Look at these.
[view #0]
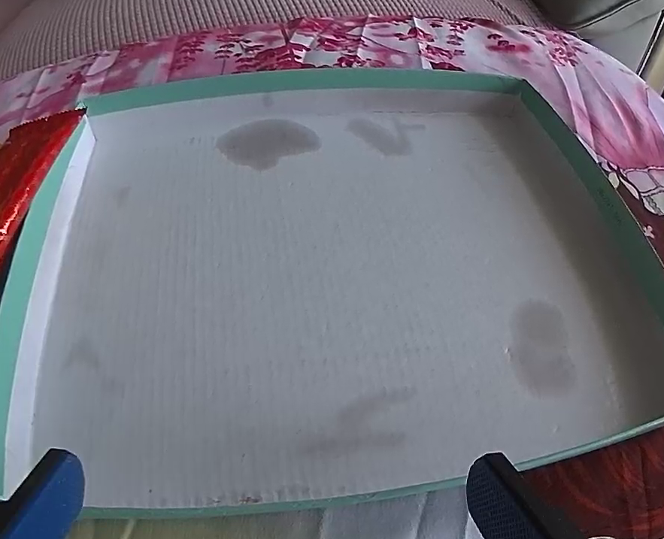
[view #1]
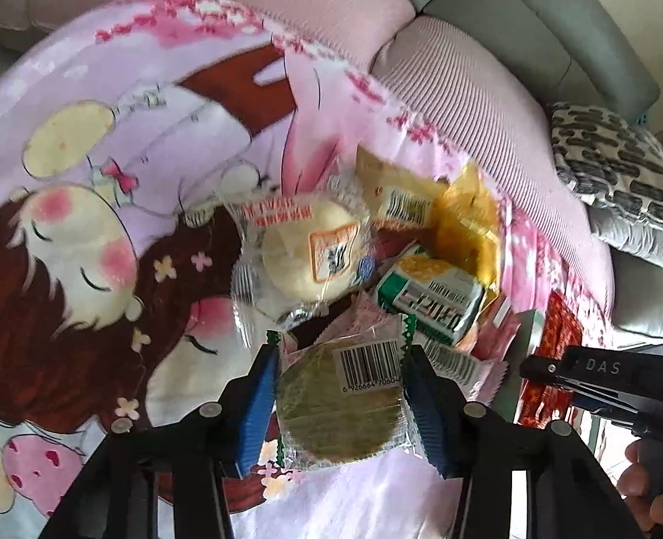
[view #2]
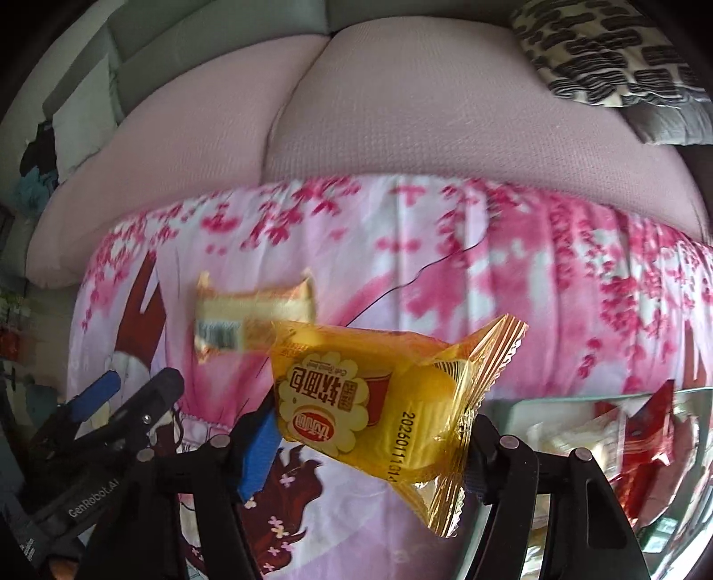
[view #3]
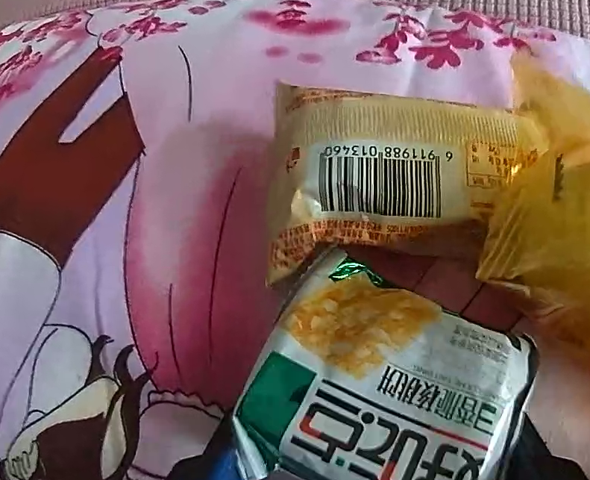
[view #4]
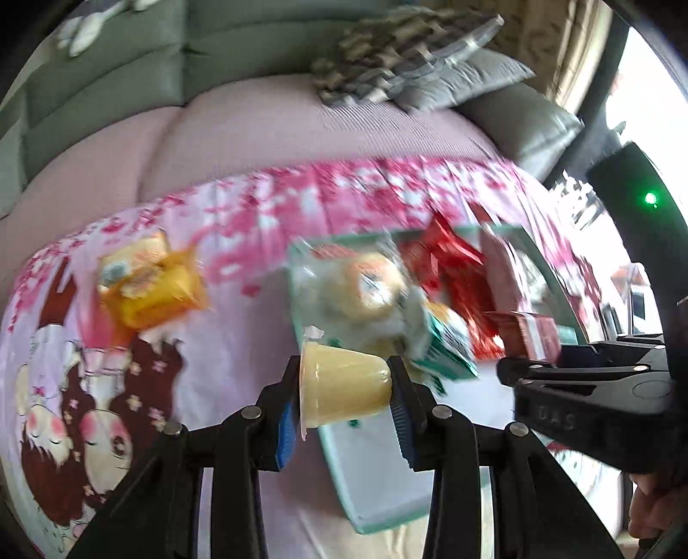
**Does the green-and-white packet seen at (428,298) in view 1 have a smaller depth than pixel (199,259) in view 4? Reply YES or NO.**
YES

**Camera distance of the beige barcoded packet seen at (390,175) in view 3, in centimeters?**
~11.6 cm

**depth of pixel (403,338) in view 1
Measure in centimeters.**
~11.6 cm

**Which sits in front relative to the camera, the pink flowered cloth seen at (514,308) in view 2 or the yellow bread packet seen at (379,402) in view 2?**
The yellow bread packet

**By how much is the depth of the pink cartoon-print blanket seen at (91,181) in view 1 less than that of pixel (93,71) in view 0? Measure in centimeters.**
20.1 cm

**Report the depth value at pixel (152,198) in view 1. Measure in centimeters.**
~14.9 cm

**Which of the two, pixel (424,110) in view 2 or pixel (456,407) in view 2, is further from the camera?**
Pixel (424,110) in view 2

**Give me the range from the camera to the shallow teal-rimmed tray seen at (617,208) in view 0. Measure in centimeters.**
~22.2 cm

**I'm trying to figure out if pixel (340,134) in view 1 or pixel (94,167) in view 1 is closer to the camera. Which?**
Pixel (94,167) in view 1

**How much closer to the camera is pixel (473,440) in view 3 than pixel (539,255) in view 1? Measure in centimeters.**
25.5 cm

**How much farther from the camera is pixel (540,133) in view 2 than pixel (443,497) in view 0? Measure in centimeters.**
4.8 cm

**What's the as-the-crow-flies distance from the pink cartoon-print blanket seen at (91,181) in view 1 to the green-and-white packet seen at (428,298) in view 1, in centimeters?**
~21.7 cm

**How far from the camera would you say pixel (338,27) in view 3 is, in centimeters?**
~20.4 cm

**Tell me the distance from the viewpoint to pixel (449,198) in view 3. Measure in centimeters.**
~11.4 cm

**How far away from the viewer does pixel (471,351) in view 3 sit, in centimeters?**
~9.5 cm

